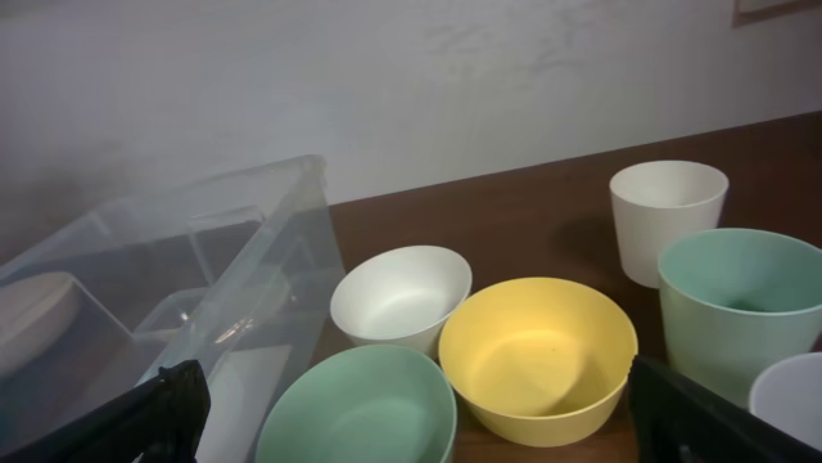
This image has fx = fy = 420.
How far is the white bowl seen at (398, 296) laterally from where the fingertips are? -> 0.010m to the left
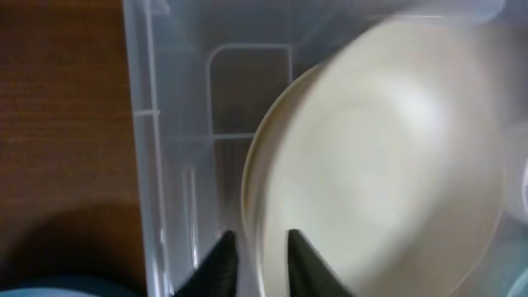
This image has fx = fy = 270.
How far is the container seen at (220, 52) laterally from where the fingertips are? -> 0.037m to the left
